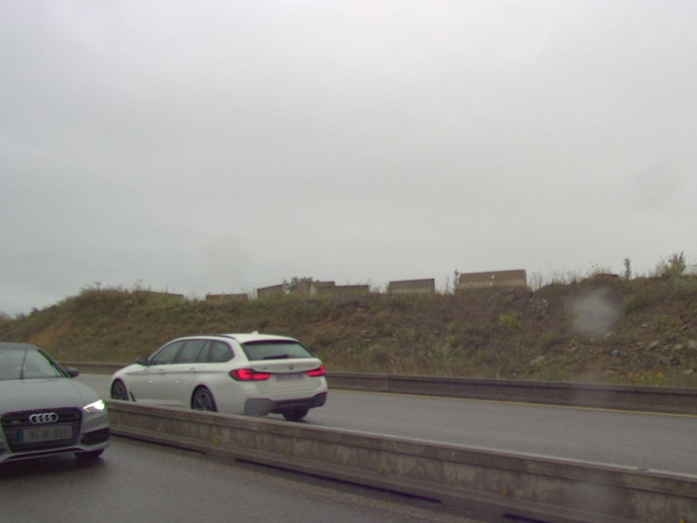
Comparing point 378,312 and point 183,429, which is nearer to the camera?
point 183,429

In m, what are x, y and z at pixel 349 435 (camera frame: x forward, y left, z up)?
(10.40, -0.03, -2.51)

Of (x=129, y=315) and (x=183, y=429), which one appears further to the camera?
(x=129, y=315)

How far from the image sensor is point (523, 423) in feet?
35.9

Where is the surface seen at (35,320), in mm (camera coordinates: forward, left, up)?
(67746, 27720, -5309)

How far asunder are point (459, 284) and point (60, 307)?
3384 centimetres

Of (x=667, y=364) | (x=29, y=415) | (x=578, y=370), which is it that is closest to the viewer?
(x=29, y=415)

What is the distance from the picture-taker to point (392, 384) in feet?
33.8

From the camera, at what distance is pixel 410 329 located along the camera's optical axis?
29.0 metres

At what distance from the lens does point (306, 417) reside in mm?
9292

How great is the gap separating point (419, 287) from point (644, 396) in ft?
73.7

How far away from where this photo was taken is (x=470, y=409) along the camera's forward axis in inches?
525

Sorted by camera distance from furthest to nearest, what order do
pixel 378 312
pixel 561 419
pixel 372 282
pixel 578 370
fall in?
pixel 372 282
pixel 378 312
pixel 578 370
pixel 561 419

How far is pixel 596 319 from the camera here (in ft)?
76.2

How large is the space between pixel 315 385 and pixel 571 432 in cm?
382

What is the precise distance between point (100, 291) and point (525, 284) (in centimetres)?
3094

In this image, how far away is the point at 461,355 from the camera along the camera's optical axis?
1004 inches

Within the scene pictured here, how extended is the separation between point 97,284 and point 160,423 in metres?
41.5

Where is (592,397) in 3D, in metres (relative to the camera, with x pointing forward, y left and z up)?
(12.94, -4.74, -2.55)

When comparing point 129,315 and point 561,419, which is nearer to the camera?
point 561,419

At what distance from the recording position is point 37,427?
851 cm

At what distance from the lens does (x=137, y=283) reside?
49.1m

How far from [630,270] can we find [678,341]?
490 centimetres
